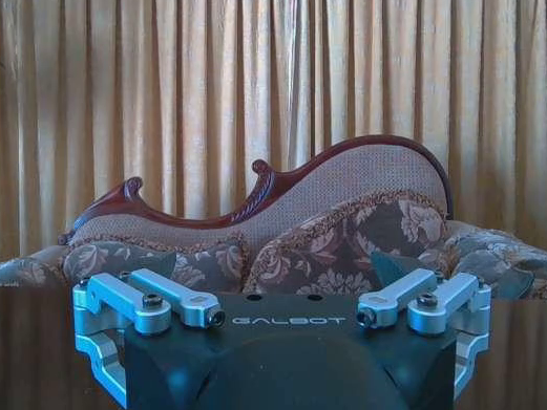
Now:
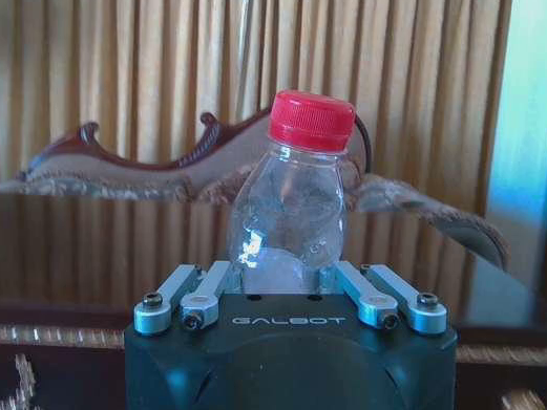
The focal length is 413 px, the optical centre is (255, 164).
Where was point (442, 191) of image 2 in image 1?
[534, 233]
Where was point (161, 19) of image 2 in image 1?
[204, 64]
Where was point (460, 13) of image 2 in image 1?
[534, 30]
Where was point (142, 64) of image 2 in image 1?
[186, 112]
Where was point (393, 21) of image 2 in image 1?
[456, 46]
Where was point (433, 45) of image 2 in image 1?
[506, 68]
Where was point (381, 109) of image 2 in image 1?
[452, 144]
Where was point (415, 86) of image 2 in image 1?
[489, 115]
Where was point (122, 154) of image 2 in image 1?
[168, 211]
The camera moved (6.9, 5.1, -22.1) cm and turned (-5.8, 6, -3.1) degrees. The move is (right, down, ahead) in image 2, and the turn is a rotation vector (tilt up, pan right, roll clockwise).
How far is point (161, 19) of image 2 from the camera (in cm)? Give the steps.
In image 1: (204, 64)
Lens distortion: small
Without the rotation = (204, 64) rotated by (5.8, -6, 3.1) degrees = (164, 12)
Shift in y = 12 - 19 = -7 px, too small to triangulate
Depth ≈ 243.4 cm
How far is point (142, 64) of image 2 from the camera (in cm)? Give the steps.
In image 1: (186, 112)
Lens distortion: small
Without the rotation = (186, 112) rotated by (5.8, -6, 3.1) degrees = (143, 62)
Shift in y = 62 - 64 = -2 px, too small to triangulate
Depth ≈ 246.3 cm
